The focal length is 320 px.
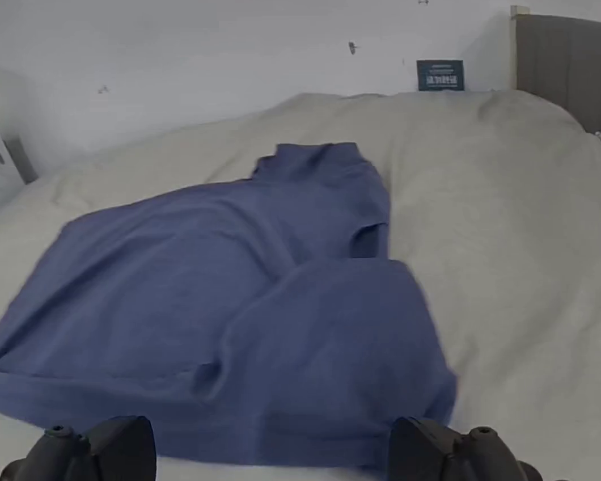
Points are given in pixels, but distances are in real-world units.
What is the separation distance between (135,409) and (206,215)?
0.309 metres

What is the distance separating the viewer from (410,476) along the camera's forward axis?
0.270ft

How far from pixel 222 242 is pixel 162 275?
90 millimetres

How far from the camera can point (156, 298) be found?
350 mm

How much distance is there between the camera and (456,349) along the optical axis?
24.6 centimetres

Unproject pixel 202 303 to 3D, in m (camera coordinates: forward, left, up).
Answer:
(0.335, 0.107, -0.067)

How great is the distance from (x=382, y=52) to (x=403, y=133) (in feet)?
1.860

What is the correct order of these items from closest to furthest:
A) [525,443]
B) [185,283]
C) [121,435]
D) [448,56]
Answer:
[121,435]
[525,443]
[185,283]
[448,56]

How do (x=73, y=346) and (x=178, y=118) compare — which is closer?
(x=73, y=346)

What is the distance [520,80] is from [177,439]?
4.249 ft

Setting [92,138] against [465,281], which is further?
[92,138]

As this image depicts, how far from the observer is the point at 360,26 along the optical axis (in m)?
0.951

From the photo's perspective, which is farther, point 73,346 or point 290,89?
point 290,89

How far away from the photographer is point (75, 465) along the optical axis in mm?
51

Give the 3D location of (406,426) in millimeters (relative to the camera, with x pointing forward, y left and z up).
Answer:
(96, -39, -63)

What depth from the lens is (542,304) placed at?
0.258 m

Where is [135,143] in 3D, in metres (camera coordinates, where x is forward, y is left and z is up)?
(1.084, 0.613, 0.383)

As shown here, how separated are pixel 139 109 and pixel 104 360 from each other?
117.7 cm

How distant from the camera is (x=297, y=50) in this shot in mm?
1014

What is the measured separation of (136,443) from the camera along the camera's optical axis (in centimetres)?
8.3

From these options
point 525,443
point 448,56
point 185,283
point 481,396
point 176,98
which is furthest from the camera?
point 176,98

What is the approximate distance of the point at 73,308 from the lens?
356 mm

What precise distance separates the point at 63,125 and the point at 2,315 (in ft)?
3.904
